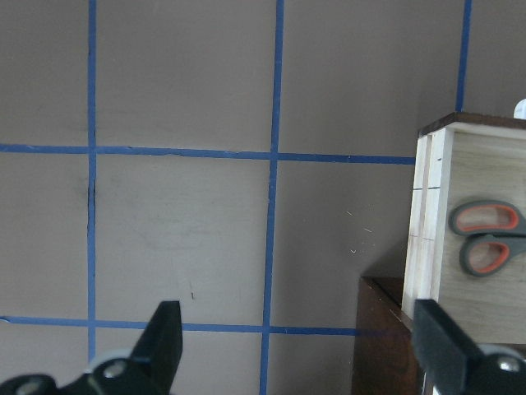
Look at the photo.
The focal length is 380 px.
Are the gripper fingertips closer than 200 millimetres to the handle at (485, 254)?
no
